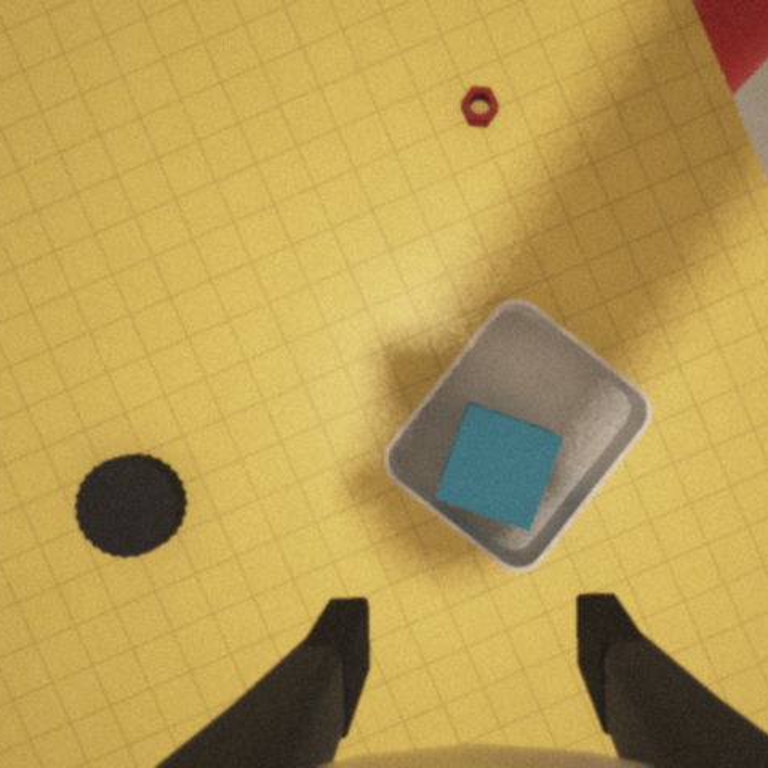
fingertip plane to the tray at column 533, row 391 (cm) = 22.3
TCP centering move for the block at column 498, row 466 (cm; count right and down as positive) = [1.5, -0.6]
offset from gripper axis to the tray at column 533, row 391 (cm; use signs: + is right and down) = [3.8, -4.3]
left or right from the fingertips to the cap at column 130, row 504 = left
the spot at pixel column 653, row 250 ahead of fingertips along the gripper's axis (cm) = 22.7
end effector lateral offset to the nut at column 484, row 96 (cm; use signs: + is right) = 0.9
